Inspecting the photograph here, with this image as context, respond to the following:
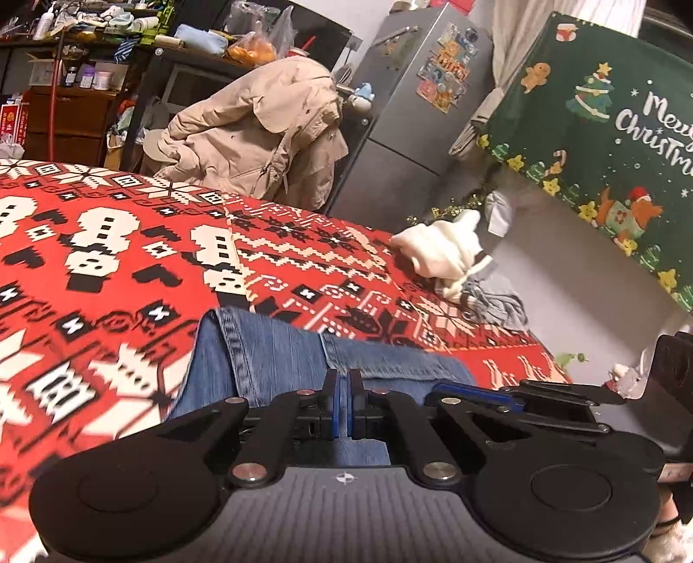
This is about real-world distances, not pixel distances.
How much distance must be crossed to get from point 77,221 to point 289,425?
32.6 cm

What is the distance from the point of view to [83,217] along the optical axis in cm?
24.7

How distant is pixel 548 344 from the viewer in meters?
1.085

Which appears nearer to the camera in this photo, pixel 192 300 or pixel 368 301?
pixel 192 300

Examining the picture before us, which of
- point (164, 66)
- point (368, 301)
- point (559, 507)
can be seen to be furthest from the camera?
point (164, 66)

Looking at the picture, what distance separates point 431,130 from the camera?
4.436 ft

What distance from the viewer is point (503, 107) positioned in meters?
1.076

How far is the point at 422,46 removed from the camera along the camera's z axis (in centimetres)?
105.2

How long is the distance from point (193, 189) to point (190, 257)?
187 millimetres

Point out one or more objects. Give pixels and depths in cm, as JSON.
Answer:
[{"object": "red patterned tablecloth", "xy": [108, 260], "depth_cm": 22.7}, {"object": "grey fridge", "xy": [412, 108], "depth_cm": 126.0}, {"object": "beige coat", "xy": [260, 130], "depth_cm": 73.5}]

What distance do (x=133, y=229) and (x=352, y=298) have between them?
0.260 meters

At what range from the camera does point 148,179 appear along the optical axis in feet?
1.232

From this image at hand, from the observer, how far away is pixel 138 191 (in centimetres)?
34.3

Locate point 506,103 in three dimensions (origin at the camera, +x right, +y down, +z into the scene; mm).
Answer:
(687, -854, 1067)

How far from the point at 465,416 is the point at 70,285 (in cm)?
27.3

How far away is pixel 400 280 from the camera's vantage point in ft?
1.609

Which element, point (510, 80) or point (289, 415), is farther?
point (510, 80)

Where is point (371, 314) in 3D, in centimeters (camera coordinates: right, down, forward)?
(2.9, 1.4, 36.8)
